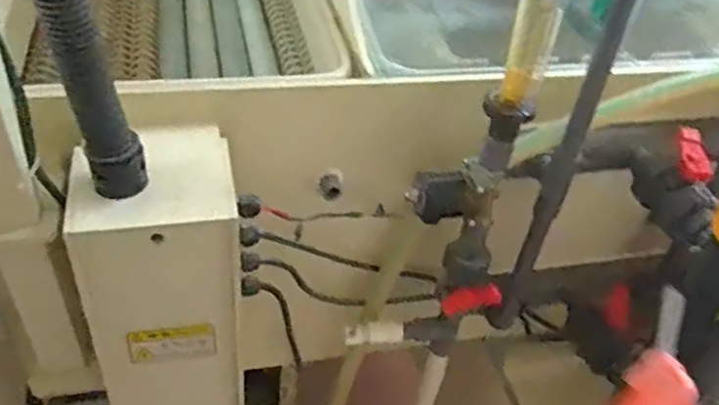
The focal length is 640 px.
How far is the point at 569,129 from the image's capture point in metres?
0.648

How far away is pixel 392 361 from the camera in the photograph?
4.792ft

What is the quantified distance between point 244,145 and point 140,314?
185 millimetres

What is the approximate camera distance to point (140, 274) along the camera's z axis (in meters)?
0.550

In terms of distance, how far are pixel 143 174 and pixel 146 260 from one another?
72 millimetres

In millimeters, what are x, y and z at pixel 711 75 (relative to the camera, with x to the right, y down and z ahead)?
(376, -135, 689)

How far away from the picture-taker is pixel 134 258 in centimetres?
53.3

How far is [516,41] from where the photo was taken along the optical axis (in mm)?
557

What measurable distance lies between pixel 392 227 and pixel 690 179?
1.042 feet

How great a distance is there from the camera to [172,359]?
2.083ft

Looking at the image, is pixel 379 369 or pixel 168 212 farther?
pixel 379 369

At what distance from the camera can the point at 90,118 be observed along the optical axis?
47.8 centimetres

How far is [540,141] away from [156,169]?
15.05 inches

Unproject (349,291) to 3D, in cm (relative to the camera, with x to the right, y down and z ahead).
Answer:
(-1.2, 11.2, 80.6)

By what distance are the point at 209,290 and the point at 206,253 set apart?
0.166ft

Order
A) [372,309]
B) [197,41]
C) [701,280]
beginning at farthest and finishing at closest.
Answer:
[197,41]
[372,309]
[701,280]

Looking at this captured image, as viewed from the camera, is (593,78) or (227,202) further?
(593,78)

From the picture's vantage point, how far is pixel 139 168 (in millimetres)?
522

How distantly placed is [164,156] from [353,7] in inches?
11.33

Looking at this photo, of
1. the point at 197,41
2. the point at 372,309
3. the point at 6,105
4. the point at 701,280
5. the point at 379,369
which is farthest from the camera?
the point at 379,369

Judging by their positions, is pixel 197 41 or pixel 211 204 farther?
pixel 197 41

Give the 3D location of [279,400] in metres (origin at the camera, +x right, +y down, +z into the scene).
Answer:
(-0.129, 0.320, 1.035)

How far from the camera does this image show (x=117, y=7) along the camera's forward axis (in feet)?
3.556
